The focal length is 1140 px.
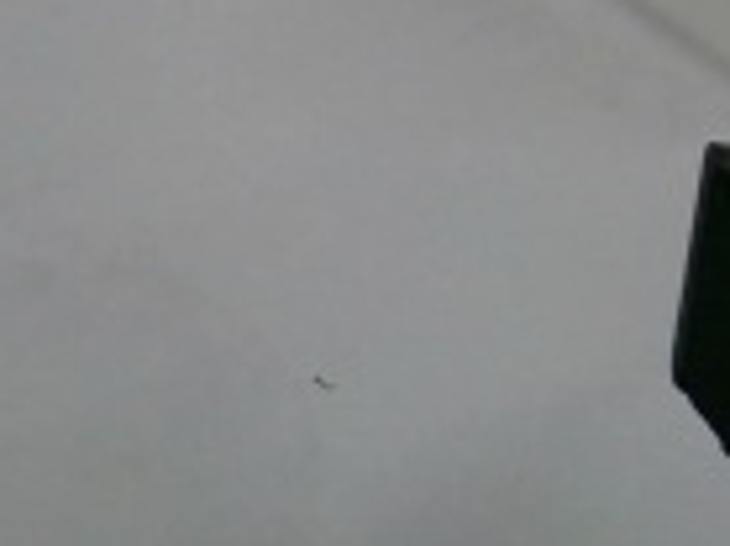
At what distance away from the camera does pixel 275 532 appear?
0.618 ft

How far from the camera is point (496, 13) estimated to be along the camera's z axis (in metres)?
0.272

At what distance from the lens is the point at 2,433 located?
0.642 ft

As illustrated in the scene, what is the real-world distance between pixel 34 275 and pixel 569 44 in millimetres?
132

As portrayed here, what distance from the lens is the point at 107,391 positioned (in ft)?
0.665

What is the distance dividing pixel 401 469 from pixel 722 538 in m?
0.050

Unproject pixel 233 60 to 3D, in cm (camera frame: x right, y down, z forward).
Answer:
(-3.0, -4.9, 25.8)

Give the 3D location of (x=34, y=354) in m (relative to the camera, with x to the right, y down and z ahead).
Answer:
(-0.061, 0.015, 0.206)

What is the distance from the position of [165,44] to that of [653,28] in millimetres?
112

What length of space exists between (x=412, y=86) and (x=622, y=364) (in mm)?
79

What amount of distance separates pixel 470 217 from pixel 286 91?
52 mm

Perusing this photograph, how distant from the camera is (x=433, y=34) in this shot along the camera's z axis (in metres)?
0.267

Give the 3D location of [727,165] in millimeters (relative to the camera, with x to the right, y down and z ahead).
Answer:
(30, -9, 103)

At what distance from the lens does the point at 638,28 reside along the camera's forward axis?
0.270 metres

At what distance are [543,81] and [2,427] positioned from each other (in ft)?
0.454

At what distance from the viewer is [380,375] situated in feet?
0.685

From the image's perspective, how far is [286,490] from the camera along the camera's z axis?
19.3 cm

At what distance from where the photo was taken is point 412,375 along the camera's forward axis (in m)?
0.209
